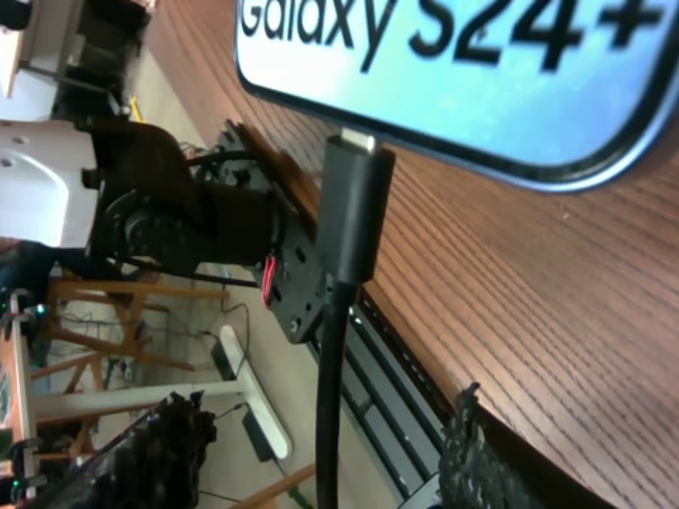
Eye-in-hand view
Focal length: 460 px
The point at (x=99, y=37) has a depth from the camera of 352.9 cm.
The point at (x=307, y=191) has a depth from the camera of 38.9 cm.
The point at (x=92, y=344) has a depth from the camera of 230.3 cm.
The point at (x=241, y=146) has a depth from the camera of 43.6 cm.
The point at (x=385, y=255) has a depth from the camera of 32.0 cm.
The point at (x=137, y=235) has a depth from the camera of 27.5 cm.
